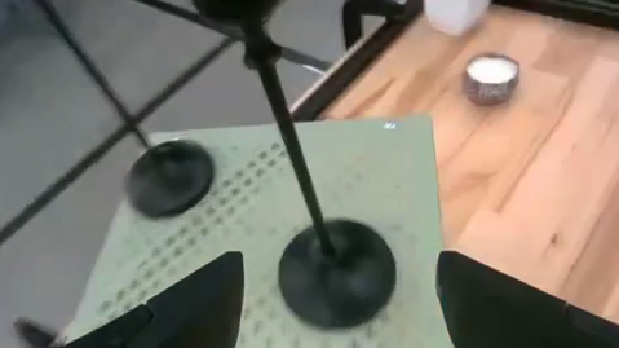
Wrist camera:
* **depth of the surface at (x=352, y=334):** 23 cm
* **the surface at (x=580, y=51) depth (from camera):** 54 cm
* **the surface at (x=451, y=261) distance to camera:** 10 cm
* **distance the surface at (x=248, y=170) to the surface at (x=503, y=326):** 26 cm
